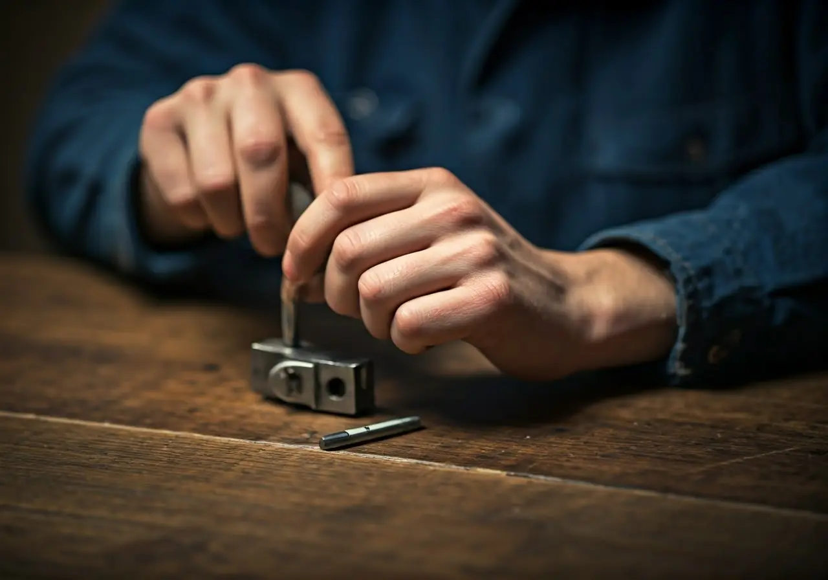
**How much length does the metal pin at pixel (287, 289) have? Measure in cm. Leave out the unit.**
7

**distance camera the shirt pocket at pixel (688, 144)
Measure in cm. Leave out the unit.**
77

